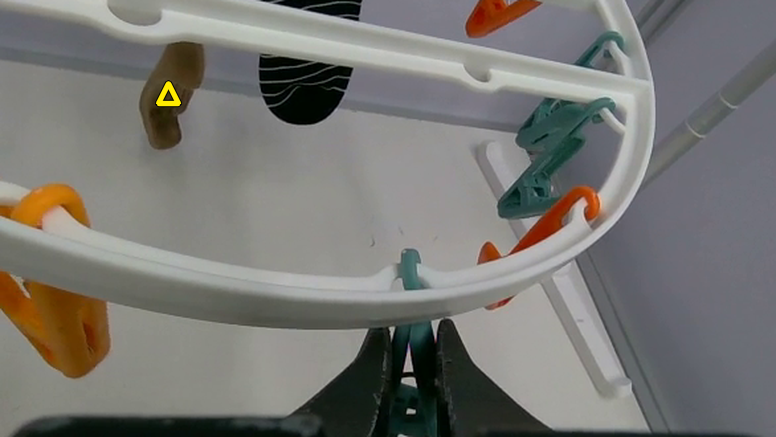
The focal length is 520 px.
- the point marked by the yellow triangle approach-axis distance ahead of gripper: 29.2cm
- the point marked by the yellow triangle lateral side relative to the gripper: left
